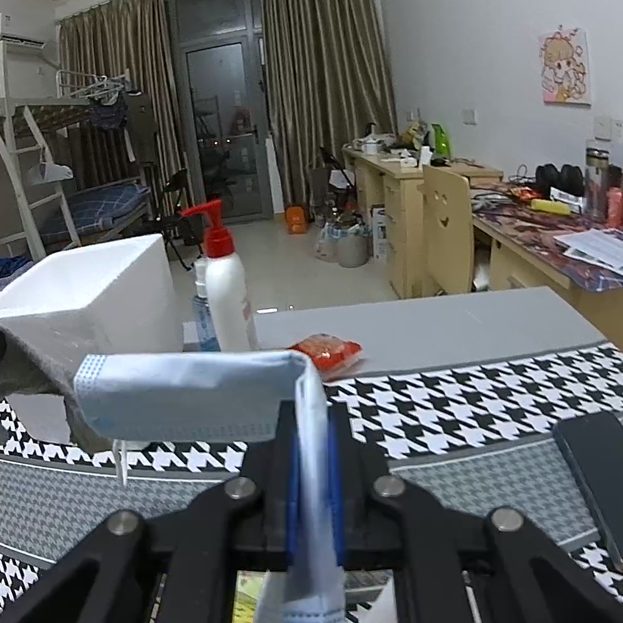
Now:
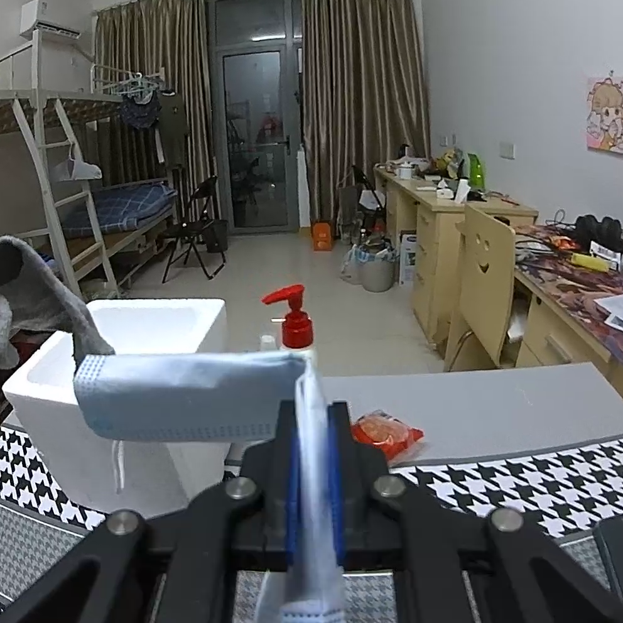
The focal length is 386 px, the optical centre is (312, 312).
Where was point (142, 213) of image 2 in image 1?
[117, 212]
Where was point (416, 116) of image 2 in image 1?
[380, 95]
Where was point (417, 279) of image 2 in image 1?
[390, 250]
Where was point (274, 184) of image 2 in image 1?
[249, 177]
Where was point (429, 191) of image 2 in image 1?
[394, 162]
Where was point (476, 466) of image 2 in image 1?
[419, 376]
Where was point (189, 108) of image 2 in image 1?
[156, 106]
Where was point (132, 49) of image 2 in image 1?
[97, 54]
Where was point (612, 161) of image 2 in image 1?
[569, 111]
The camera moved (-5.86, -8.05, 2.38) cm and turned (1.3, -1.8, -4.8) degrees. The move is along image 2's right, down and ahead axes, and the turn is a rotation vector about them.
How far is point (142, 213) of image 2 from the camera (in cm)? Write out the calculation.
Same point in image 1: (117, 212)
Lens distortion: too large to triangulate
Depth by eye ≈ 292.2 cm
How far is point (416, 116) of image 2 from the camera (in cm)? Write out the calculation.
Same point in image 1: (380, 95)
Lens distortion: too large to triangulate
Depth by eye ≈ 327.3 cm
